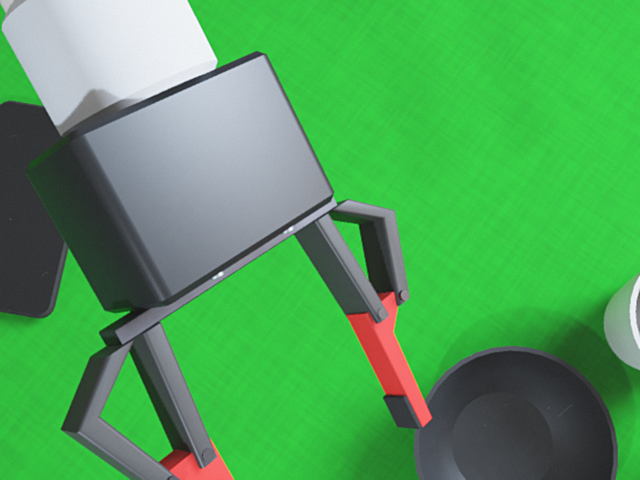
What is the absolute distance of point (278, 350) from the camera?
1.721 ft

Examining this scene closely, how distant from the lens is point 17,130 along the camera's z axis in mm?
543

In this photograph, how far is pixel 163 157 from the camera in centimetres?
24.7

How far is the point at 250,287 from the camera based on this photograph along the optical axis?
0.53 m

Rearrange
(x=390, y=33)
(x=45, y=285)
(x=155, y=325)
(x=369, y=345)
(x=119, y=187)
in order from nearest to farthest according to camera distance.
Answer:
(x=119, y=187)
(x=155, y=325)
(x=369, y=345)
(x=45, y=285)
(x=390, y=33)

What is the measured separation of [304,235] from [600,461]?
0.29m

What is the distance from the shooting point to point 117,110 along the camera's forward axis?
24.8cm

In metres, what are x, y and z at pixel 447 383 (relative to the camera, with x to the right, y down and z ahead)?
(0.082, 0.093, 0.494)

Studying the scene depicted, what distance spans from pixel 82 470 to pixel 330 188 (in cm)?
32.6

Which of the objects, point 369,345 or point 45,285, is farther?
point 45,285

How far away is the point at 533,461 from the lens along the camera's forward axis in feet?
1.67

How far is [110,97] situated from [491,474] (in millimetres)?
377

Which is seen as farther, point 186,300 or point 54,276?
point 54,276

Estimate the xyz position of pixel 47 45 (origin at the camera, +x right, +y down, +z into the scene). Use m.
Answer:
(-0.087, -0.062, 0.244)

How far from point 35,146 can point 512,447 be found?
15.31 inches

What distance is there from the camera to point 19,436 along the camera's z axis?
514 millimetres

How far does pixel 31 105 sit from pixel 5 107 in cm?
1.8

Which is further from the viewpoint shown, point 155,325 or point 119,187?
point 155,325

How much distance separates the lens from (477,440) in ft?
1.68

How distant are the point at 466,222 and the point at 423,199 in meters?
0.03

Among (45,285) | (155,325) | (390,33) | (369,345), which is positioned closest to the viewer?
(155,325)

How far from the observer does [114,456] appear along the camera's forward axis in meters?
0.24

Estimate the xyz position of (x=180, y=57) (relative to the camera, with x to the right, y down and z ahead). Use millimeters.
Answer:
(-46, -60, 252)
